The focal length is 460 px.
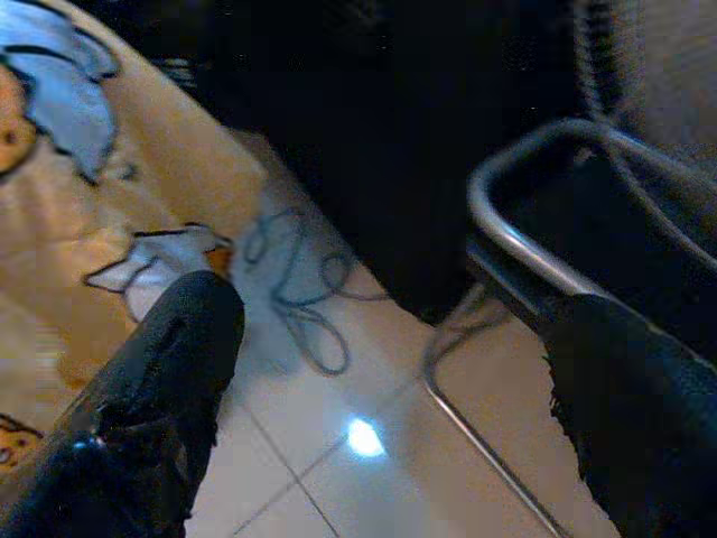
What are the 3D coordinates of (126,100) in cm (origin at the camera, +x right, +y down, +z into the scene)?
(-20.3, -14.4, 39.6)

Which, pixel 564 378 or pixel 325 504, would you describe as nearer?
pixel 564 378

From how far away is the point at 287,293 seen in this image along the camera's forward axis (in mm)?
831

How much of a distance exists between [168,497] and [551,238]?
13.24 inches

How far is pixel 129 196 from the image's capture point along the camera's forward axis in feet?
1.36

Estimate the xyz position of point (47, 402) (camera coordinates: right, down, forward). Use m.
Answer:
(-0.310, 0.137, 0.454)

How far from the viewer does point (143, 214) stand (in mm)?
435

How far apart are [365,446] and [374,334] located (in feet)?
0.60

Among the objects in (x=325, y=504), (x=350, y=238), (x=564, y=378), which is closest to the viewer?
(x=564, y=378)

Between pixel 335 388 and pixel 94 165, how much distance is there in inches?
19.19

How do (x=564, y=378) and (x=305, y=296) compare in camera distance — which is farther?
(x=305, y=296)

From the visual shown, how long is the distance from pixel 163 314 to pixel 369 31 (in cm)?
44.9

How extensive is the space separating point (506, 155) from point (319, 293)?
1.674ft

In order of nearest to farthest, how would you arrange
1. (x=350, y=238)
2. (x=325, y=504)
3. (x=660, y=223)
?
(x=660, y=223) < (x=325, y=504) < (x=350, y=238)

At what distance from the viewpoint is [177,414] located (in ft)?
0.21

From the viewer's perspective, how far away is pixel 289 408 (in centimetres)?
71.3

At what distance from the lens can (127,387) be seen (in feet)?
0.20

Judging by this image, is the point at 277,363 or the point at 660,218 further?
the point at 277,363

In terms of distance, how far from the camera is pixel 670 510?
61 millimetres

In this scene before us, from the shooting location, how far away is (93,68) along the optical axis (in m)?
0.37

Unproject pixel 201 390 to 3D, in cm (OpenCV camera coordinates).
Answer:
(-2.4, 1.9, 7.1)

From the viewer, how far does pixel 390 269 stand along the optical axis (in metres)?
0.74

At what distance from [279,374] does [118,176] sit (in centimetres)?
43.5
